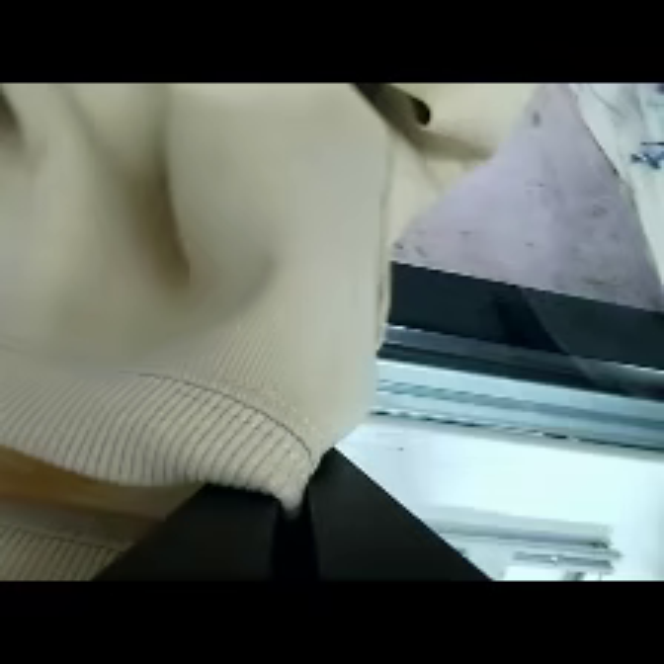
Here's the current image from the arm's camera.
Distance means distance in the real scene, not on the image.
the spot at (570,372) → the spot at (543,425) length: 0.042 m.
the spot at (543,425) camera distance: 0.479 m.
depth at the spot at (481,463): 0.486 m.
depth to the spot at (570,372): 0.464 m.
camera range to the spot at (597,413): 0.480 m.
